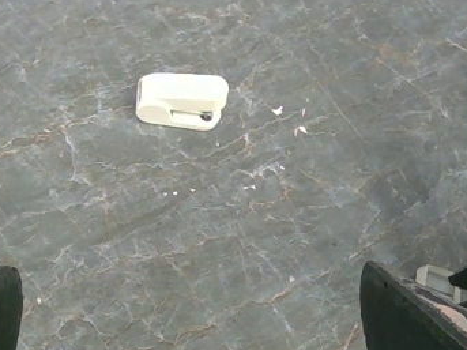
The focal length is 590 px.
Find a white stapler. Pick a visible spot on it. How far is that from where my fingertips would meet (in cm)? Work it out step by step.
Where the fingertips would meet: at (188, 277), depth ≈ 14.9 cm
White stapler: at (180, 100), depth ≈ 42.7 cm
Ahead = object depth − fingertip depth = 42.7 − 14.9 = 27.8 cm
Right of the fingertips ≈ -0.9 cm
Down from the fingertips ≈ -9.3 cm
Total distance = √(ahead² + right² + down²) = √(27.8² + (-0.9)² + (-9.3)²) = 29.3 cm
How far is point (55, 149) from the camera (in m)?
0.42
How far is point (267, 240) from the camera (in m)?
0.43
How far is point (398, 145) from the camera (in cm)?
49.4
